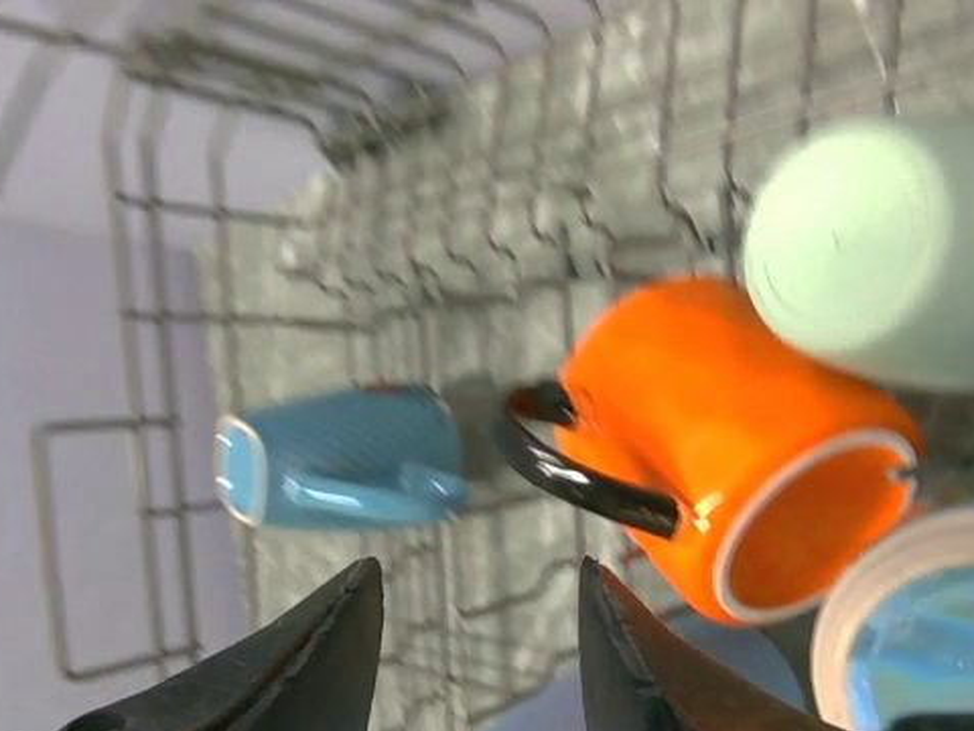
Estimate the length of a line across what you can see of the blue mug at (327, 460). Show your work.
Real size ~ 12.5 cm
Opposite edges: (217, 467), (464, 453)
Size in the image = sqrt((464 - 217)**2 + (467 - 453)**2) = 247 px
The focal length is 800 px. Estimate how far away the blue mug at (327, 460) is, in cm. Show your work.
Depth = focal length * real size / size in the image = 800 * 12.5 / 247 = 40.5 cm
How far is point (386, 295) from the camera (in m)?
0.508
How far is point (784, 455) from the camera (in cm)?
20.8
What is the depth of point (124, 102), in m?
0.423
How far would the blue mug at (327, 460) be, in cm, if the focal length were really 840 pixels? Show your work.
Depth = focal length * real size / size in the image = 840 * 12.5 / 247 = 42.5 cm
